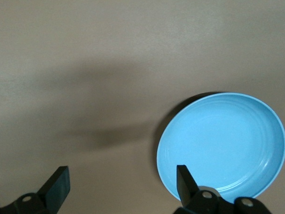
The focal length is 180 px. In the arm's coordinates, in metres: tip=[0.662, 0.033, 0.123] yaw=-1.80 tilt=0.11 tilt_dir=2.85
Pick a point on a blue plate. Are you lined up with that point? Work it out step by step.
Blue plate: at (221, 145)
Spot straight below the gripper: (127, 121)
Gap right in the image ≈ 0.150 m
Gap up in the image ≈ -0.042 m
Image right, in the arm's axes = (cos(yaw), sin(yaw)) = (cos(-1.80), sin(-1.80)) = (-0.227, -0.974)
Image up, in the arm's axes = (-sin(yaw), cos(yaw)) = (0.974, -0.227)
Move = gap right × image right + gap up × image up = 0.150 × (-0.227, -0.974) + (-0.042) × (0.974, -0.227) = (-0.075, -0.137) m
Target = tip + move = (0.662, 0.033) + (-0.075, -0.137) = (0.587, -0.104) m
Length of the move = √((-0.075)² + (-0.137)²) = 0.156 m
Lined up (within 0.02 m)? 0.156 ≥ 0.02, so no
